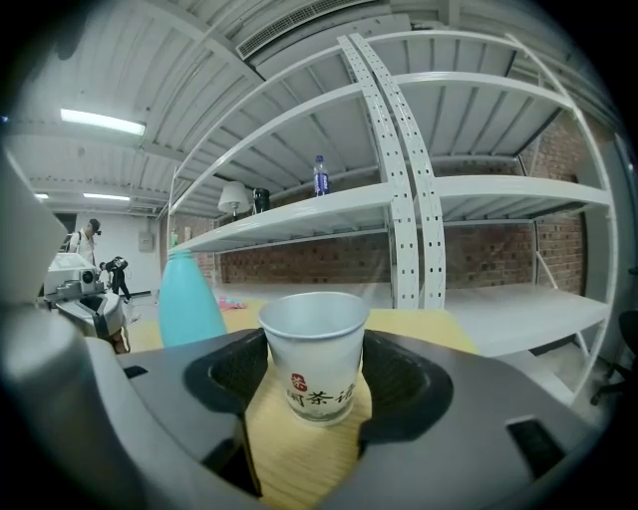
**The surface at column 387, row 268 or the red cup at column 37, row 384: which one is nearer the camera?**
not in this picture

**What is the distance between the camera and the cup at column 313, row 375? Answer in meters.**
roughly 0.069 m

**Where along the depth axis is the surface at column 305, row 286, counting from the camera? Answer in meters.**
roughly 1.096 m

